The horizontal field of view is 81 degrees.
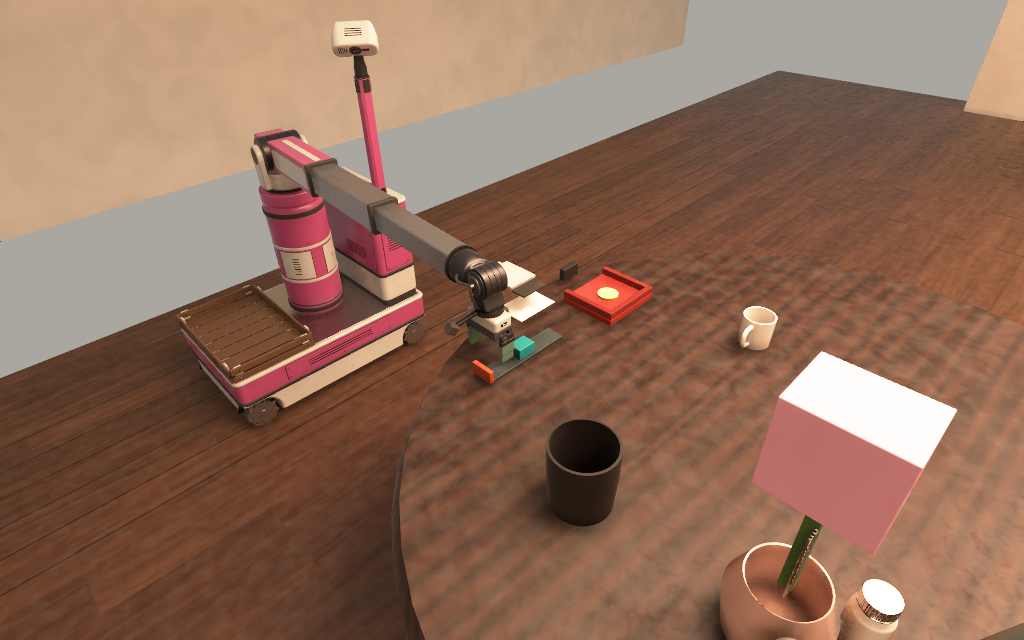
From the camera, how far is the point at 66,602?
1.744 m

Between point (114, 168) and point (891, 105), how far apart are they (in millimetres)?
6423

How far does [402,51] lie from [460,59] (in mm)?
649

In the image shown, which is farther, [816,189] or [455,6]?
[455,6]

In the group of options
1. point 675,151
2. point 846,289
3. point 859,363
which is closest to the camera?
point 859,363

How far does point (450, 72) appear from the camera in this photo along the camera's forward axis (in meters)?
5.455

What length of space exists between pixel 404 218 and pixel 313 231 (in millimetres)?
893

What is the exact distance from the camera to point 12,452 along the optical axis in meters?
2.228

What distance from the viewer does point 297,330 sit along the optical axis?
2.374 metres

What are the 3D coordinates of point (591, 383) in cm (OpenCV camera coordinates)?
(17.9, 14.3, 134.4)

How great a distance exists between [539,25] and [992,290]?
462.8cm

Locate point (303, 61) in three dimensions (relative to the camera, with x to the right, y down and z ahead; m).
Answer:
(-1.569, -1.945, 4.481)

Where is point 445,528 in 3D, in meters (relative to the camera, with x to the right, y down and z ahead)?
(-0.117, 0.365, 1.043)

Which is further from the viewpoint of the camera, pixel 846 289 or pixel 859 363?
pixel 846 289

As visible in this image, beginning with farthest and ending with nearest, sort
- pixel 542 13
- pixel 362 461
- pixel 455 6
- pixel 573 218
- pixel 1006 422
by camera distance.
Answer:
1. pixel 542 13
2. pixel 455 6
3. pixel 573 218
4. pixel 362 461
5. pixel 1006 422

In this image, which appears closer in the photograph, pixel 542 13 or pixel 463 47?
pixel 463 47

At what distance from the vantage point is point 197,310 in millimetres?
2449

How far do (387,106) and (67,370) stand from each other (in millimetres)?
3376

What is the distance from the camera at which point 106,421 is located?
2352 millimetres

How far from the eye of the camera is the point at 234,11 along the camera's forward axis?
402.2 cm

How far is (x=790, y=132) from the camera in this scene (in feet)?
16.329

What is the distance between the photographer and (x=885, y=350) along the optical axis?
1.419 m

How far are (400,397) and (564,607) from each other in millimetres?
1606
